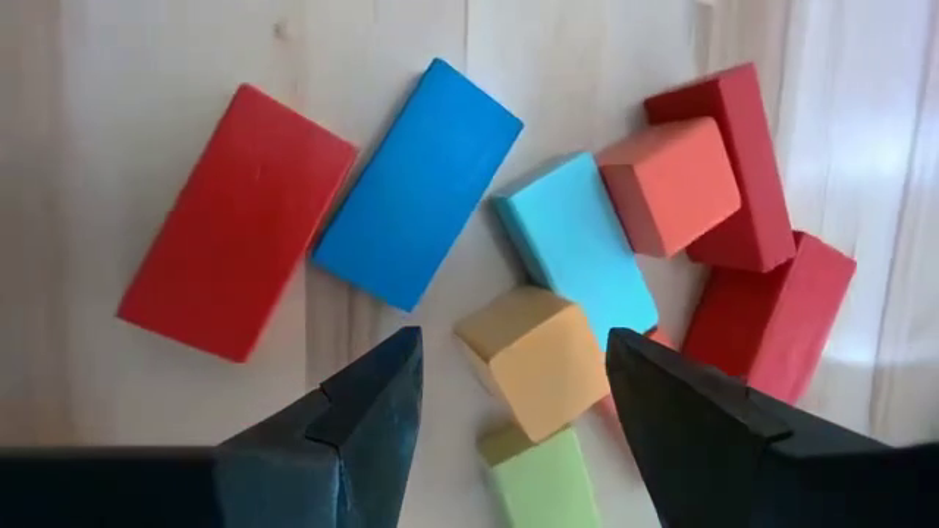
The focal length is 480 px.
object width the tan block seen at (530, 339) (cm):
3.0
